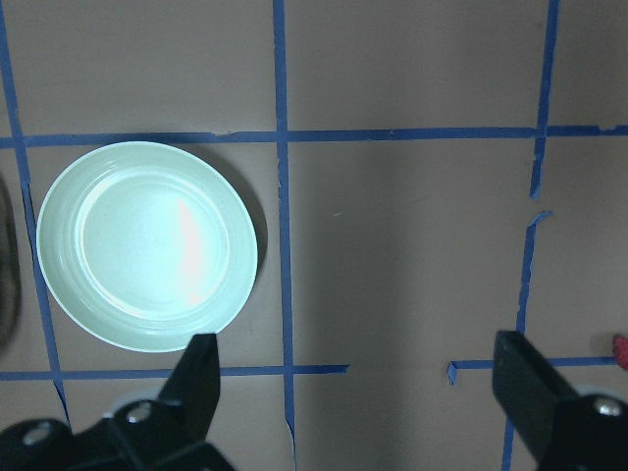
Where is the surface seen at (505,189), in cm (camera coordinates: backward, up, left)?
(-44.0, 4.2, -17.6)

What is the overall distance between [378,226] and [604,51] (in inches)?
10.18

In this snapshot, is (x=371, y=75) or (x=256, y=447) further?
(x=256, y=447)

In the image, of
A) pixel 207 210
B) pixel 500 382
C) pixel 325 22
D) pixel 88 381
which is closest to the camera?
pixel 500 382

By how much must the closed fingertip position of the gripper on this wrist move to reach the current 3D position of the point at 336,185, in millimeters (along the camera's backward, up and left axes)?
(-276, 84, -2)

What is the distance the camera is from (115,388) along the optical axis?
0.480 metres

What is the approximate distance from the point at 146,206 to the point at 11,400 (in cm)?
26.4

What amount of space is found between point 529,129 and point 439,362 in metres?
0.249

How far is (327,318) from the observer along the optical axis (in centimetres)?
46.7

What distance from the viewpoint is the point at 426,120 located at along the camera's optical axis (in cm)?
42.3

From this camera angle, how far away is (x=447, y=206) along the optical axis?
0.443 meters

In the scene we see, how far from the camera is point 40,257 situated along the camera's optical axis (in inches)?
16.36

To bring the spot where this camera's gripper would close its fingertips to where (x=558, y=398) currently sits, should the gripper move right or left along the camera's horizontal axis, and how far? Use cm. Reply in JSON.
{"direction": "right", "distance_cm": 4.5}

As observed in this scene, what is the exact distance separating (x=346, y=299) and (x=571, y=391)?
0.353 m

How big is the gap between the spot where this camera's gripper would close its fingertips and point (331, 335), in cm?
31.9

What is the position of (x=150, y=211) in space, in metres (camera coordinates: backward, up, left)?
(-0.432, 0.021, 0.162)

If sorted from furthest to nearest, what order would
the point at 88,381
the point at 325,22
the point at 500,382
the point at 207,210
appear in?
the point at 88,381 → the point at 207,210 → the point at 325,22 → the point at 500,382

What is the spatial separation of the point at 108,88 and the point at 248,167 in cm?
14.1

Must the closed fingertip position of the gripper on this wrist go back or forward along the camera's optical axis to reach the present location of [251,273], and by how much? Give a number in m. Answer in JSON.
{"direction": "forward", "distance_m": 0.276}

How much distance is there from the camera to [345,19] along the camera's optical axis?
0.401m

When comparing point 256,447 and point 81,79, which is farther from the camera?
point 256,447

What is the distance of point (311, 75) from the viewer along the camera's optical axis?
0.411 m

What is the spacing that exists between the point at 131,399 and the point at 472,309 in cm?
36.8

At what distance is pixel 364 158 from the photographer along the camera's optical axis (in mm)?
430

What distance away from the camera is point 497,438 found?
505 millimetres

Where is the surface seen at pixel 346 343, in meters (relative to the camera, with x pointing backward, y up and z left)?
(-0.474, -0.114, -0.025)

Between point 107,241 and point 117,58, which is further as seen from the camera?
point 107,241
